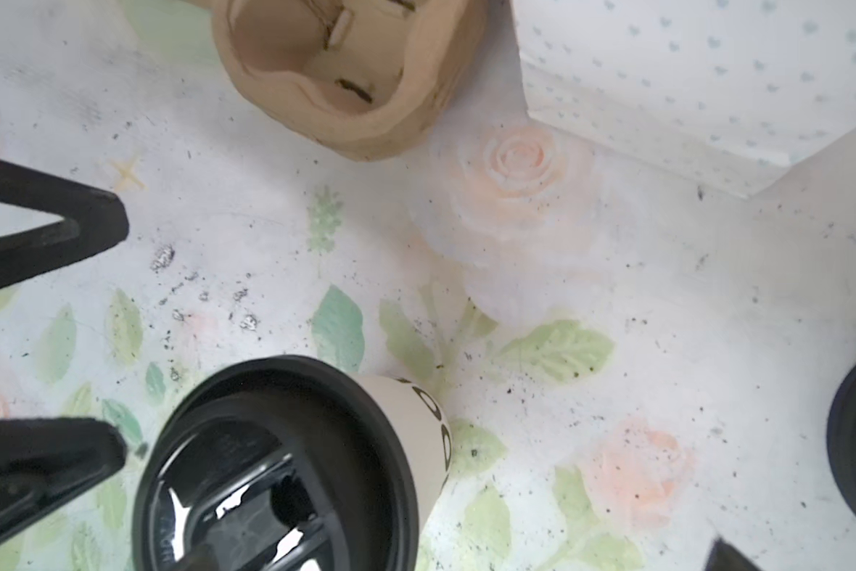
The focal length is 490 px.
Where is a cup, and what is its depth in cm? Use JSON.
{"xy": [297, 471], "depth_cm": 12.7}
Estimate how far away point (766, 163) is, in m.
0.176
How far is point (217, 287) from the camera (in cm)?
28.2
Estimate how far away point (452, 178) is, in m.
0.256
